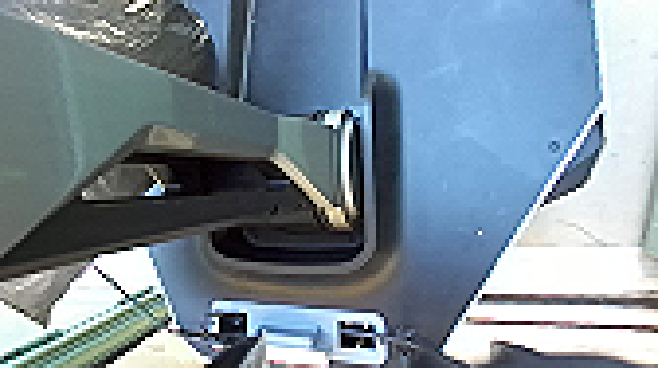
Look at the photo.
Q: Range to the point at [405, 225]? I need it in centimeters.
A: 36.6 cm
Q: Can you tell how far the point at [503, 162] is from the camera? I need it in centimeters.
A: 35.0 cm
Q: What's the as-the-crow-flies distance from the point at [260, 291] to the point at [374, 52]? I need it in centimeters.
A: 29.8 cm
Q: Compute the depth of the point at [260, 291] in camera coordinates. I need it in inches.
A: 16.0 in
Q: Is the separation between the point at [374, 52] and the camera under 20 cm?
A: No
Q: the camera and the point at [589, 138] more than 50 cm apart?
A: No
